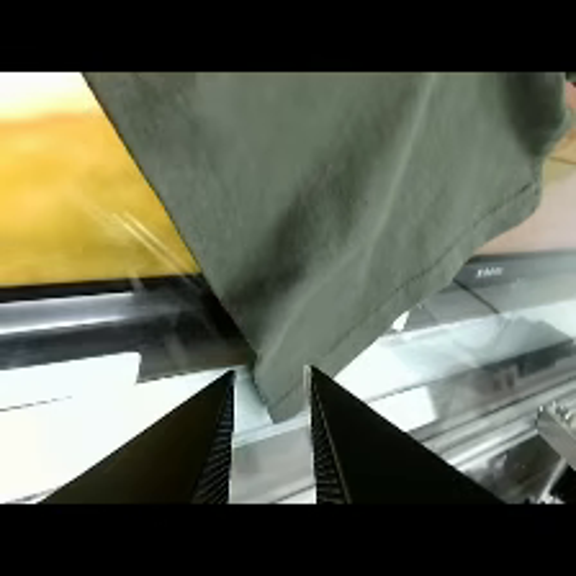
The surface at (x=289, y=199) vs the surface at (x=258, y=402), which is nearer the lens?
Options: the surface at (x=289, y=199) | the surface at (x=258, y=402)
the surface at (x=289, y=199)
Tell which is farther away: the surface at (x=45, y=417) or the surface at (x=538, y=405).
Options: the surface at (x=45, y=417) | the surface at (x=538, y=405)
the surface at (x=538, y=405)
Compute the depth of the surface at (x=477, y=119) in camera coordinates.
Options: 487 millimeters | 73 millimeters | 259 millimeters | 138 millimeters
259 millimeters
Can you estimate how far the surface at (x=477, y=119) is from the surface at (x=289, y=199)?
Options: 32 millimeters | 101 millimeters | 69 millimeters | 47 millimeters
101 millimeters
Find the distance between the surface at (x=443, y=258) and the surface at (x=258, y=402).
Options: 52 millimeters | 234 millimeters | 111 millimeters
111 millimeters
camera distance: the surface at (x=443, y=258) less than the surface at (x=263, y=273)?
Options: Yes | No
No
Can you estimate how far the surface at (x=263, y=273) is from the surface at (x=538, y=405)?
Options: 203 millimeters | 367 millimeters
367 millimeters
